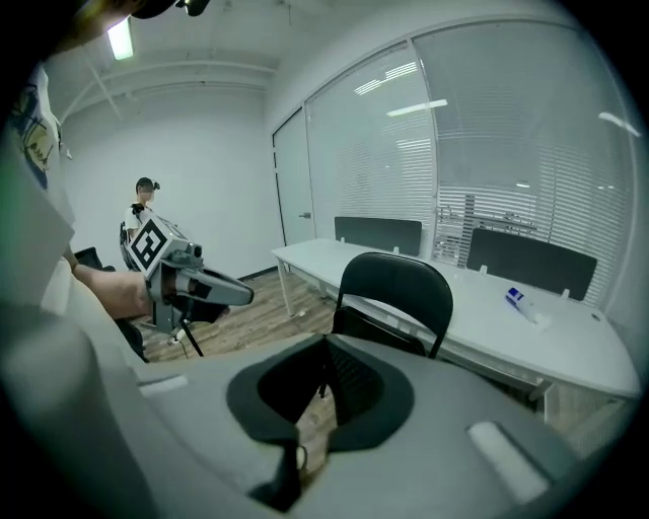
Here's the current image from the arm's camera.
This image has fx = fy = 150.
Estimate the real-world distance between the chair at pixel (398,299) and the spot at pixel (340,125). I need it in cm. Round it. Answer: 146 cm
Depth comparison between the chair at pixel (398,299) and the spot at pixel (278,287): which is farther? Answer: The spot at pixel (278,287)
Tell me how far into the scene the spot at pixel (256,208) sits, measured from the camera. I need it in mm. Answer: 2219 mm
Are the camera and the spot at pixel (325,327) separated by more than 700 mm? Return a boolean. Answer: True
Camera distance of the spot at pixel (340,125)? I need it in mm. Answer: 1097 mm
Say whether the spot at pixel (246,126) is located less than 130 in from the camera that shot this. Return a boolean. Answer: True
